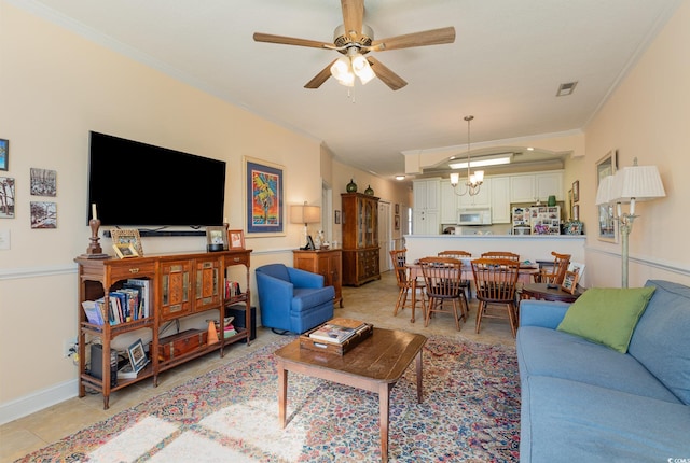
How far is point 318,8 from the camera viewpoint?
2146mm

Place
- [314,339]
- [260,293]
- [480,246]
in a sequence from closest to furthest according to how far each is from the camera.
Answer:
[314,339]
[260,293]
[480,246]

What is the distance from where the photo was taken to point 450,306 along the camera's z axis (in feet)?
16.3

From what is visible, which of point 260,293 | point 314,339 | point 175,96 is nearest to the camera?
point 314,339

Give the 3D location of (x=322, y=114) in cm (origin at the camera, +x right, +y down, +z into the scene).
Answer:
(-29, -154, 412)

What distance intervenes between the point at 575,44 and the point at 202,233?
12.5 ft

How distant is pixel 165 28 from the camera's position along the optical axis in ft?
7.80

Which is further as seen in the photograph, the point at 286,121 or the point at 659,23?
the point at 286,121

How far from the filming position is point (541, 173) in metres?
6.70

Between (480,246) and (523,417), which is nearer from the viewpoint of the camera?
(523,417)

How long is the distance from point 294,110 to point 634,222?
377 cm

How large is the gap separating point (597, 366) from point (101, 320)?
309 cm

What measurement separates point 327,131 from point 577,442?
452 centimetres

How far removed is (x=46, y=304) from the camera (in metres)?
2.21

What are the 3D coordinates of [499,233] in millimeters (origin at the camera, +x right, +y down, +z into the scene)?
(3711, 39, 7492)

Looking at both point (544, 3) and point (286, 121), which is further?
point (286, 121)

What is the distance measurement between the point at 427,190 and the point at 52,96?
6.92 m

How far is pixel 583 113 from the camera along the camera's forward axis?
4.08 meters

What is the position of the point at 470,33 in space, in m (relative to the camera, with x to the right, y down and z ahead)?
(0.98, -1.54, 2.43)

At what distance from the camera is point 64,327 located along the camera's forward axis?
2.29 metres

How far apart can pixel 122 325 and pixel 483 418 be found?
2552mm

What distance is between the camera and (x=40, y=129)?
2.17 meters

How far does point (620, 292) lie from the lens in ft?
6.59
